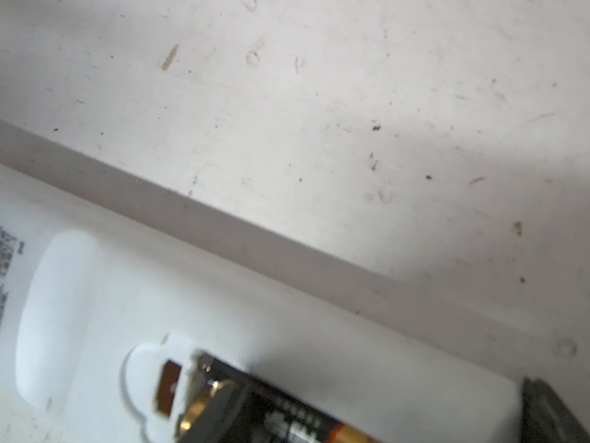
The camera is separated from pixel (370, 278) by 11.2 cm.
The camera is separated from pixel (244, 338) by 10.6 cm.
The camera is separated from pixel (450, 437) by 8.5 cm.
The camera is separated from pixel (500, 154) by 9.5 cm.
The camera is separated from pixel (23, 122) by 16.6 cm.
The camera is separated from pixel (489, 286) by 9.9 cm.
